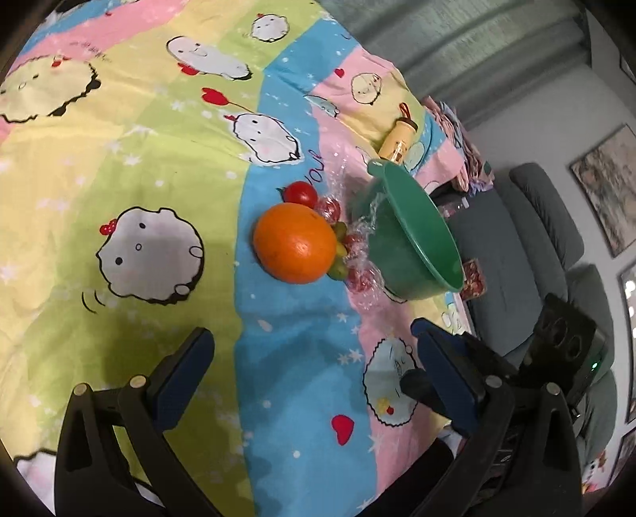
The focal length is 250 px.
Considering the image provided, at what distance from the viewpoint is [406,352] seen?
0.861ft

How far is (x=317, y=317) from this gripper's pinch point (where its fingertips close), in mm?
64

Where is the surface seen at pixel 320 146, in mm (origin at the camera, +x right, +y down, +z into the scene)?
(3, -184, 365)

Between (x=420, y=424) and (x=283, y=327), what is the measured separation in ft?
0.685

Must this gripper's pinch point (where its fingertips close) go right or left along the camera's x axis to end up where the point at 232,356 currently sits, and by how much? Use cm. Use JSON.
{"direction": "left", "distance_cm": 5.2}

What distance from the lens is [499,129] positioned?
1056 mm

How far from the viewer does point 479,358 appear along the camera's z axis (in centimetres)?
16.4

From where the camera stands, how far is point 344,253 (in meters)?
0.247

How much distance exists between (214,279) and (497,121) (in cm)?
178.3

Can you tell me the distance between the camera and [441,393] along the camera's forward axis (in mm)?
79

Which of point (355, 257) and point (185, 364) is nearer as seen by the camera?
point (185, 364)

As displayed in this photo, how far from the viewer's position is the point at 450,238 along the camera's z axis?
378mm

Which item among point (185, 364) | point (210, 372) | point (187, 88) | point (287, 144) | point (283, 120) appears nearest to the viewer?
point (185, 364)

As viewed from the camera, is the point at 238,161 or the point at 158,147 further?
the point at 238,161

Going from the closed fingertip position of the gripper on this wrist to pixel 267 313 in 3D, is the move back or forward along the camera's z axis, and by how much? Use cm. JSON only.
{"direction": "forward", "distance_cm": 3.7}

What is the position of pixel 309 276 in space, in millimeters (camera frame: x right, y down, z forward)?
(-7, 12, 178)

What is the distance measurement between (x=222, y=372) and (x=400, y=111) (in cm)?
71.2

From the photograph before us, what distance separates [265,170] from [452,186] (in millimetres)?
884

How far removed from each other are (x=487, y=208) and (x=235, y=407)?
1076 millimetres

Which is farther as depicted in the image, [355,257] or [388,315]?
[388,315]

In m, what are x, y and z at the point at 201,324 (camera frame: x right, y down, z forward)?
(-0.069, 0.038, 0.129)

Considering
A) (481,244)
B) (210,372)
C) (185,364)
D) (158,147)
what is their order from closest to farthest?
(185,364)
(210,372)
(158,147)
(481,244)

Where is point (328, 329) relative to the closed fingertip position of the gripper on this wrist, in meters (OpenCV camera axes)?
(0.008, 0.023, 0.064)

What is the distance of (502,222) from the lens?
80.6cm

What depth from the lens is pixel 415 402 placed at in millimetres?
228

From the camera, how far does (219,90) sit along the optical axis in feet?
0.805

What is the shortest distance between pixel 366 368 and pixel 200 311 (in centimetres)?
15.0
